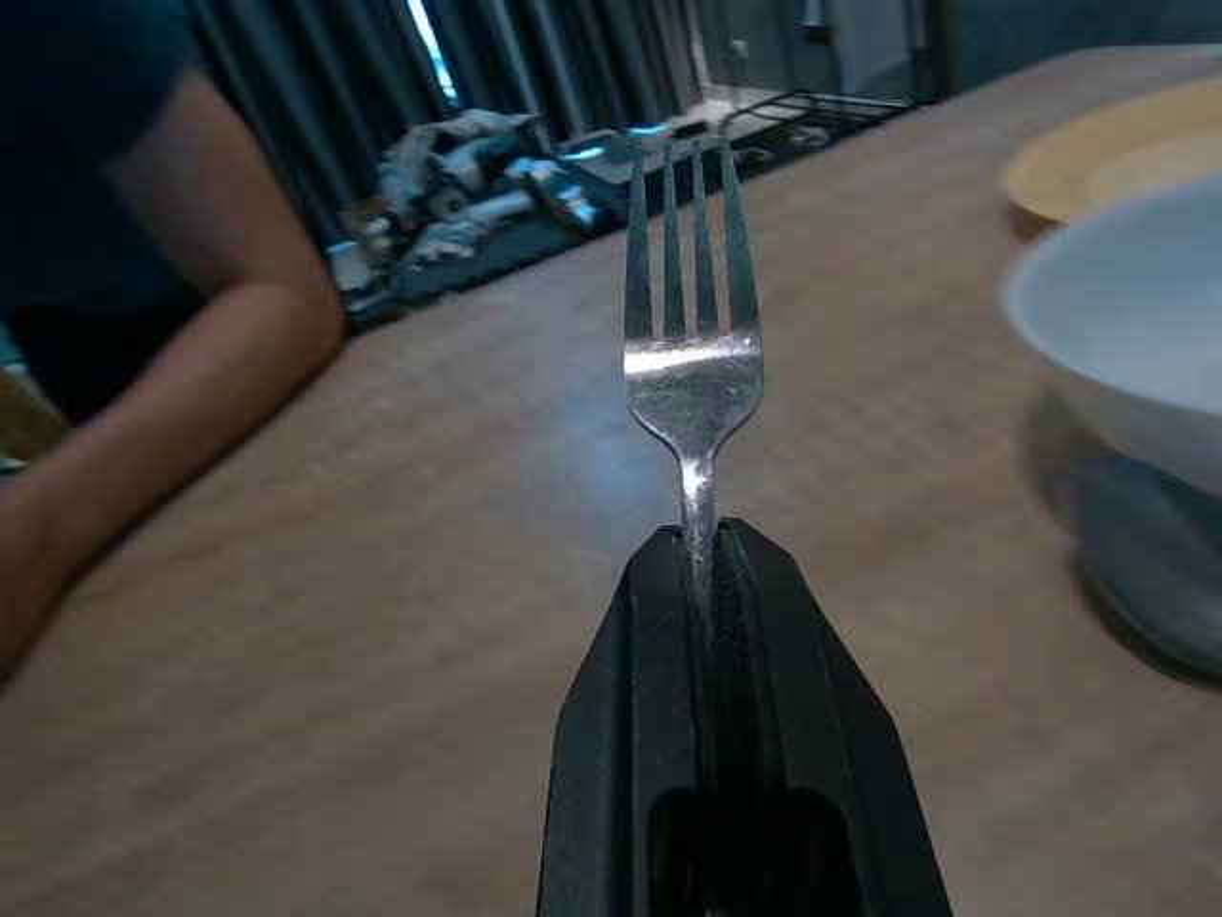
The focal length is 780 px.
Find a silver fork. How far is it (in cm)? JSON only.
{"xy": [694, 381], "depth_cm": 12.8}
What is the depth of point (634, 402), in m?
0.127
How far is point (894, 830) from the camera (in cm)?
6.4
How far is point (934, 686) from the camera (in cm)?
16.9
